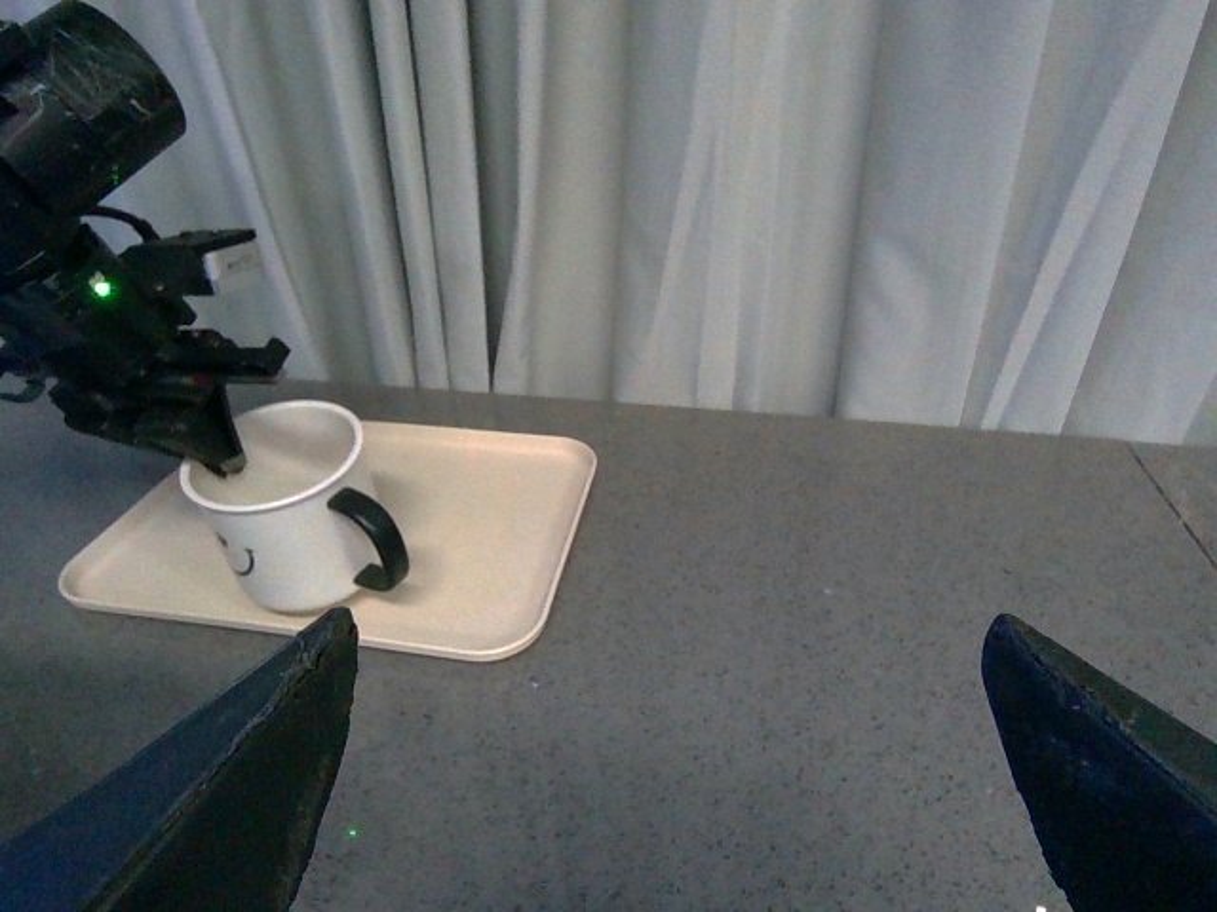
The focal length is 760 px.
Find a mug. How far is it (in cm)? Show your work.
Location: (307, 536)
Edge pixels: (218, 537), (371, 481)
Size in pixels = √((371 - 218)² + (537 - 481)²) = 163 px
Real size ≈ 8.8 cm
Distance = focal length × real size / size in pixels = 760 × 8.8 / 163 = 41.0 cm
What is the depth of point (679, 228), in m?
0.552
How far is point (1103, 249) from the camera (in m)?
0.507
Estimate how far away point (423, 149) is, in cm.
58.0
